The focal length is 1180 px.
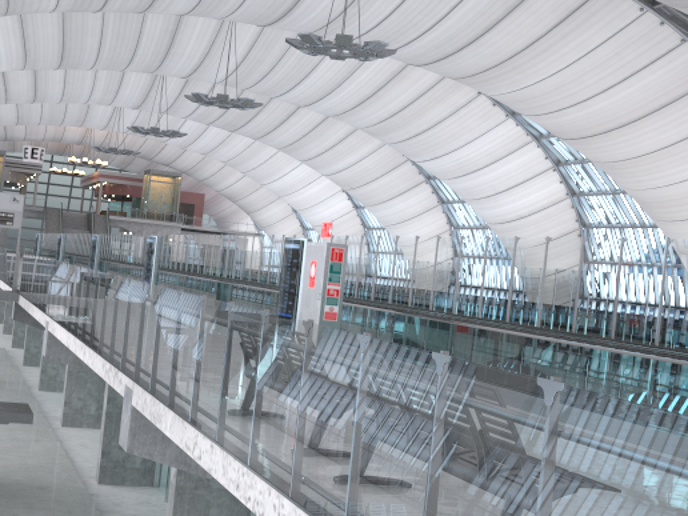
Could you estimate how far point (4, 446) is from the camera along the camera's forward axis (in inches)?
1416

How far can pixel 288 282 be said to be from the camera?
64.0ft

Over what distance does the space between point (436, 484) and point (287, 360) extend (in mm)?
2377

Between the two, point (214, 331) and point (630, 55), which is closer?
point (214, 331)

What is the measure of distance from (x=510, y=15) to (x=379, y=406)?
4404cm

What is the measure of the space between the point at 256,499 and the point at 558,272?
989 cm

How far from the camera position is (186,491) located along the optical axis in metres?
22.9

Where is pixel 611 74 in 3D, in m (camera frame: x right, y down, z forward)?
(11.25, -7.76, 50.43)

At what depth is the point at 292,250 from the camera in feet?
64.0

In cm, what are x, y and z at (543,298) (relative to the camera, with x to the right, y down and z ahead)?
(285, 57, 1713)

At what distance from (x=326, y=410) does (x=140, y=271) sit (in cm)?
3503

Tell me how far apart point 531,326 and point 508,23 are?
33130mm

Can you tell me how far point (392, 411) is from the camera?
563cm

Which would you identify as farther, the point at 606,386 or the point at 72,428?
the point at 72,428

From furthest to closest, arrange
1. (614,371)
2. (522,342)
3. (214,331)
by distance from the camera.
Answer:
(522,342) → (614,371) → (214,331)

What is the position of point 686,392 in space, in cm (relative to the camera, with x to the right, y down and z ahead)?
(321, 127, 1128)

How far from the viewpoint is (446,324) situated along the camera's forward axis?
16.5m

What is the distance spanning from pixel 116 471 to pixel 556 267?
62.3ft

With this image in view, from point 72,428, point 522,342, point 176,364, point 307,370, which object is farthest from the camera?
point 72,428

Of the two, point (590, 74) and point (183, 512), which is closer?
point (183, 512)

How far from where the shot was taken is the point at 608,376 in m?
12.5

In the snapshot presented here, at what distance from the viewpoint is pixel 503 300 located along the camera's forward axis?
1828cm

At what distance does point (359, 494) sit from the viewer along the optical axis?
5930mm
